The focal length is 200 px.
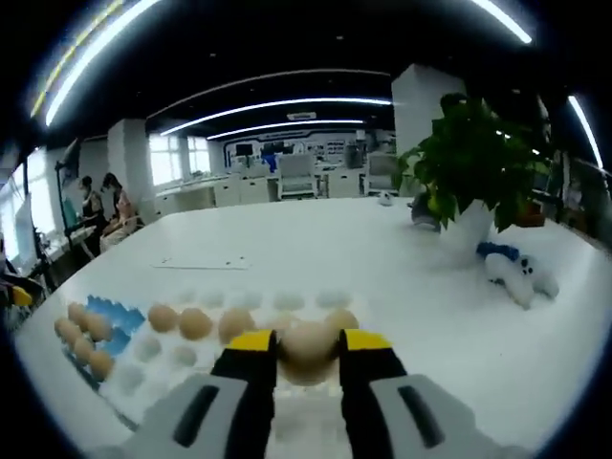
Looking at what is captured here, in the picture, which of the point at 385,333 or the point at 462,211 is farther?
the point at 462,211

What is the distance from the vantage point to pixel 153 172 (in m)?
3.80

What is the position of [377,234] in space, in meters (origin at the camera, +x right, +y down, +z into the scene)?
(0.173, -0.005, 0.488)

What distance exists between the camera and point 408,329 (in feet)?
0.66

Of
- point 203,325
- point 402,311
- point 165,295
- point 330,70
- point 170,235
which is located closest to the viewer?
point 203,325

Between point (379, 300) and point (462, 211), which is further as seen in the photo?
point (462, 211)

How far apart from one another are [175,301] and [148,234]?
58.9 centimetres

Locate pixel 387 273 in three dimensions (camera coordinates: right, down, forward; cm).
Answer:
(13.5, 6.4, 32.2)

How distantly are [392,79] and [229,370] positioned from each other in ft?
14.45

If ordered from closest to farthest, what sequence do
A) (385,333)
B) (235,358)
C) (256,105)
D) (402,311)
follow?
(235,358)
(385,333)
(402,311)
(256,105)

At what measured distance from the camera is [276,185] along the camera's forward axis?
261.9cm

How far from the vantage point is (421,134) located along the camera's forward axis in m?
2.27

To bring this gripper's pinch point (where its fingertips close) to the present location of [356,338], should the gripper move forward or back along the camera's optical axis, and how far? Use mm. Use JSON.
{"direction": "back", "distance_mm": 37}

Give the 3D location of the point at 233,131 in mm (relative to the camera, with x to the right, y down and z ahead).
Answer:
(-2182, -3054, 4963)

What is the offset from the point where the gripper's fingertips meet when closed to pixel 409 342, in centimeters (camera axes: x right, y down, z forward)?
(10.2, 6.5, 5.5)

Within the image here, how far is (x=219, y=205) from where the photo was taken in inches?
100.22

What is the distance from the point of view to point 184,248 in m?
0.49

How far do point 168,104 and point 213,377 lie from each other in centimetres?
477.1

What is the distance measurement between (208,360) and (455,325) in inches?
11.25

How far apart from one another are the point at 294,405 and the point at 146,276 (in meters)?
0.43

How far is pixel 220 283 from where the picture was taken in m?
0.33

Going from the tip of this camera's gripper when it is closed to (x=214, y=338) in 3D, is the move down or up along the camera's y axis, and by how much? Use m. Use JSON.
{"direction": "down", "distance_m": 0.051}

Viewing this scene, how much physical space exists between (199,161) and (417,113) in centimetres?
573.9

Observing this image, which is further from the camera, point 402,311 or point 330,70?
point 330,70

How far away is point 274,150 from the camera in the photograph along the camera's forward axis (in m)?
5.03

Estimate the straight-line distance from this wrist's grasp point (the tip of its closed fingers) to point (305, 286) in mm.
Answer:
185

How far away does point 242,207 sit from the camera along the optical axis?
90.8cm
